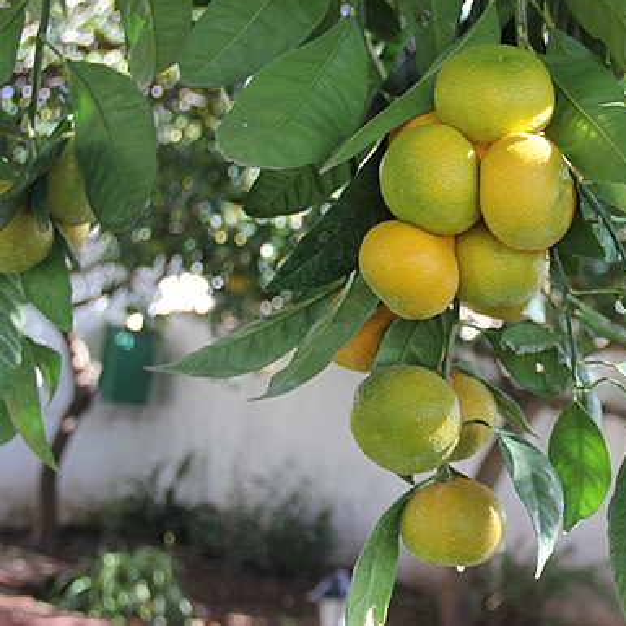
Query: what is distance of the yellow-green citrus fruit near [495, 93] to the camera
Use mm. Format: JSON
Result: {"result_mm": 861}
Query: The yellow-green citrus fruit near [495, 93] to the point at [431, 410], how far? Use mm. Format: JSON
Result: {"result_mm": 165}
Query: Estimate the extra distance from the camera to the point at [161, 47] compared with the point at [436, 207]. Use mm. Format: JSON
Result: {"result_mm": 202}
